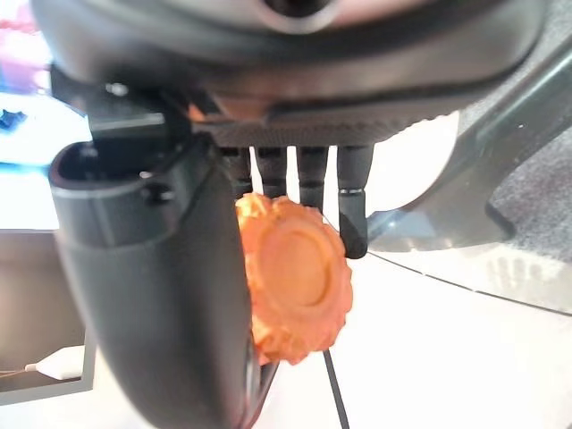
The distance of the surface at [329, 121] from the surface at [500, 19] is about 3.1 centimeters.
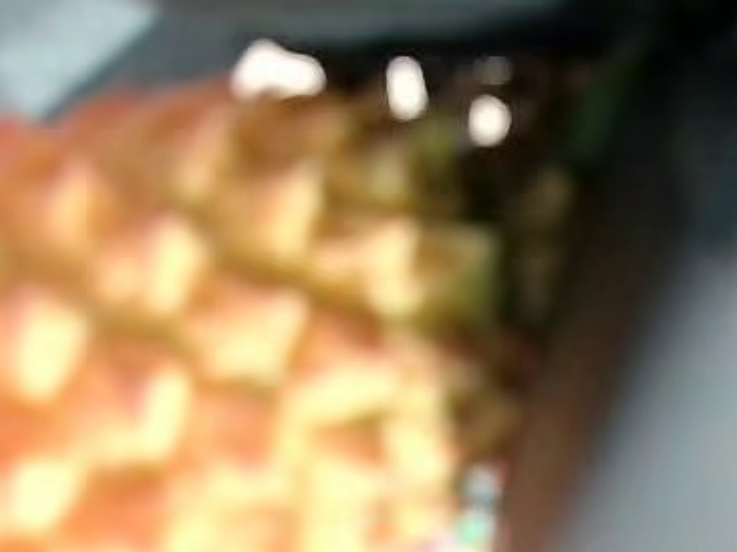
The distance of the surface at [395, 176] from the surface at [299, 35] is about 2.3 centimeters.
